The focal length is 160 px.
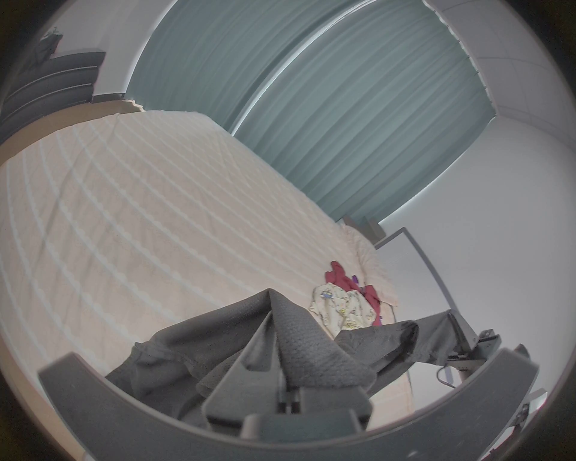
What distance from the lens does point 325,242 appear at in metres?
0.914

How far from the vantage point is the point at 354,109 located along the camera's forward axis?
3.444 ft

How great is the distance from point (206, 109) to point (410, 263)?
7.352 ft

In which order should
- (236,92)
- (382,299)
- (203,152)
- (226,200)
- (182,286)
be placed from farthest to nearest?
(236,92)
(382,299)
(203,152)
(226,200)
(182,286)

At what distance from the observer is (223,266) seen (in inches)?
15.24

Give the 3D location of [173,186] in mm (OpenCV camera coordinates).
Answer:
(-360, -139, 415)

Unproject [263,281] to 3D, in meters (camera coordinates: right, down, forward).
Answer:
(-0.071, 0.153, 0.446)

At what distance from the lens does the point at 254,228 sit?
1.863ft

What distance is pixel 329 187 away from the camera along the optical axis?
1505 mm

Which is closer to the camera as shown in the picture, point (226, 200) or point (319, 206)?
point (226, 200)

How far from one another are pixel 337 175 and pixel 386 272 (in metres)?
0.998

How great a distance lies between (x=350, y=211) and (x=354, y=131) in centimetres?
84.6

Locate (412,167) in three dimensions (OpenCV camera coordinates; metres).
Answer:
(1.291, -0.648, 1.263)

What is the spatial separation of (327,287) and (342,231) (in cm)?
84.4

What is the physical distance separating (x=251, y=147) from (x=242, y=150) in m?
0.440

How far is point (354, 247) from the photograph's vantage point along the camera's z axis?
117.1cm

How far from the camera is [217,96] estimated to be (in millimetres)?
1039

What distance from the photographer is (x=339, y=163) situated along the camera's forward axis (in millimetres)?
1348

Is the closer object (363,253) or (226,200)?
(226,200)

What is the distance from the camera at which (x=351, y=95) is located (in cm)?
98.2

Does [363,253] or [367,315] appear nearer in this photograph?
[367,315]

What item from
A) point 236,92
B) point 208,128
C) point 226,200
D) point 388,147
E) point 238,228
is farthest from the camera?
point 388,147

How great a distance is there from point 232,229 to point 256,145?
1.136 metres
